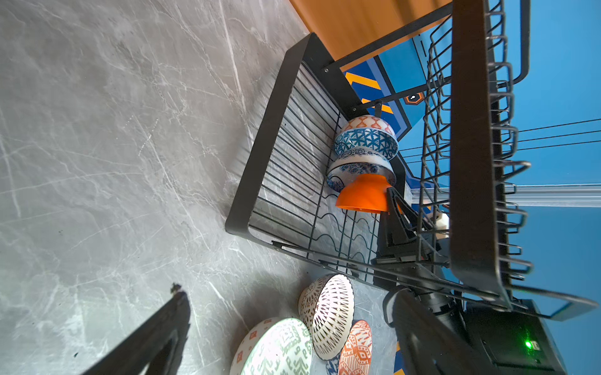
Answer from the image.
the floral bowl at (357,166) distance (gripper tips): 11.5 inches
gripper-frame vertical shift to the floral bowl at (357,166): down: 1.8 inches
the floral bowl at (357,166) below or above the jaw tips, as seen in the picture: above
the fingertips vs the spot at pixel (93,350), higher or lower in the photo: higher
